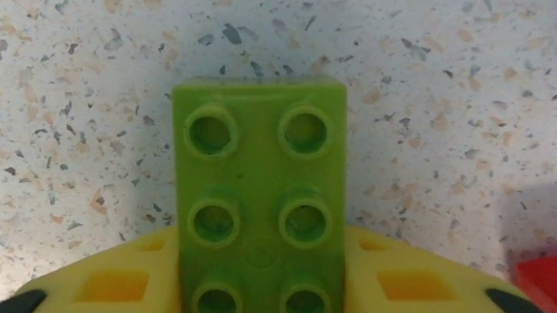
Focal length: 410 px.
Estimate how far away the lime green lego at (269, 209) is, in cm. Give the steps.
True span ≈ 3.0 cm
Opposite edges: (178, 209), (344, 209)
Apparent span = 344 - 178 = 166 px
Depth = focal length * true span / apparent span = 410 * 3.0 / 166 = 7.4 cm
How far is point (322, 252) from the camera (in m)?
0.073
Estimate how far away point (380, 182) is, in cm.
9.3
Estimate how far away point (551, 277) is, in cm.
8.4
